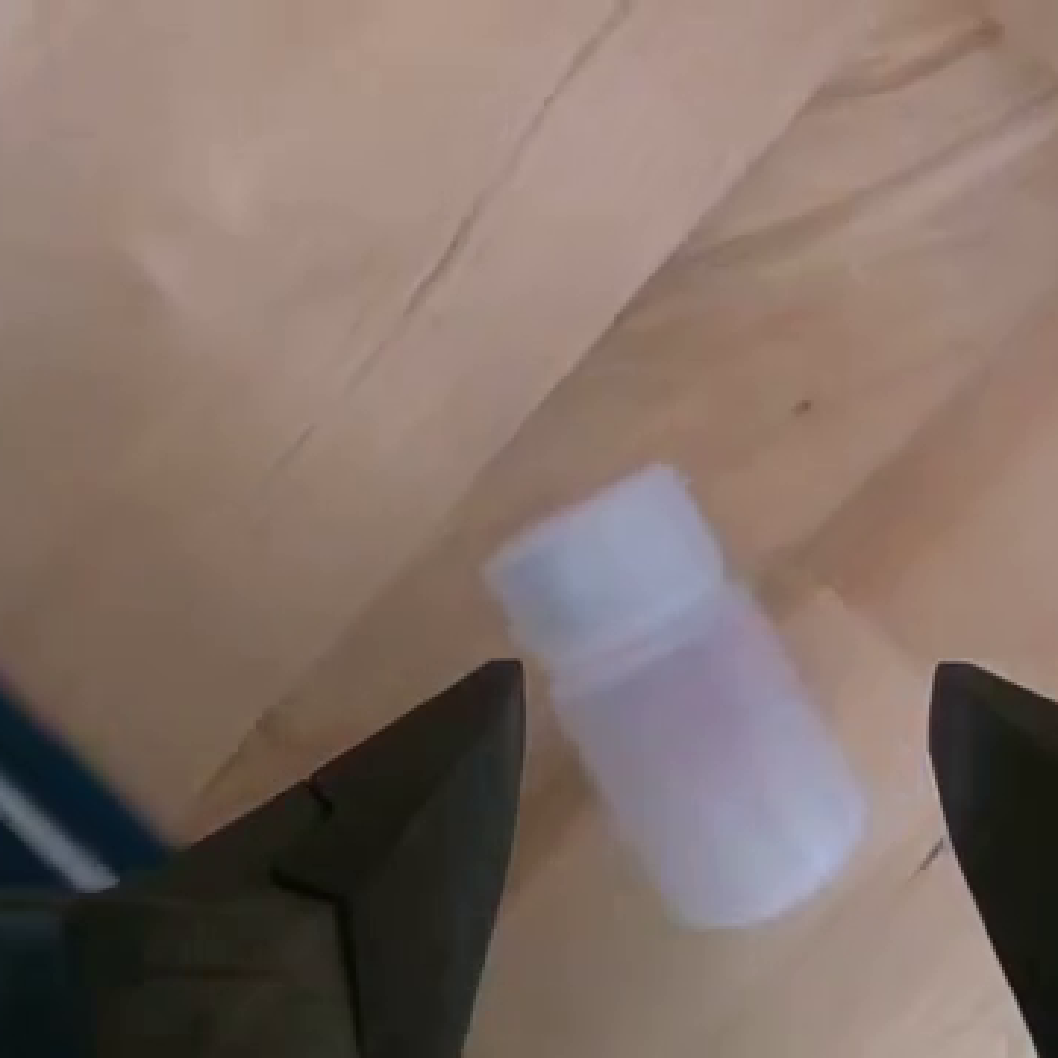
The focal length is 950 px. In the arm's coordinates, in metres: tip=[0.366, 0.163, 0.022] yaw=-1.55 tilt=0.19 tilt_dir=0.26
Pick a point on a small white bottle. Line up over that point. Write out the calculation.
Small white bottle: at (677, 733)
Spot straight below the gripper: (736, 629)
Gap right in the image ≈ -0.008 m
Gap up in the image ≈ -0.016 m
Image right, in the arm's axes = (cos(yaw), sin(yaw)) = (cos(-1.55), sin(-1.55)) = (0.021, -1.000)
Image up, in the arm's axes = (-sin(yaw), cos(yaw)) = (1.000, 0.021)
Move = gap right × image right + gap up × image up = -0.008 × (0.021, -1.000) + (-0.016) × (1.000, 0.021) = (-0.016, 0.008) m
New position = tip + move = (0.366, 0.163) + (-0.016, 0.008) = (0.350, 0.171) m
Length of the move = √((-0.016)² + 0.008²) = 0.018 m
Lined up already (within 0.02 m)? 0.018 < 0.02, so yes
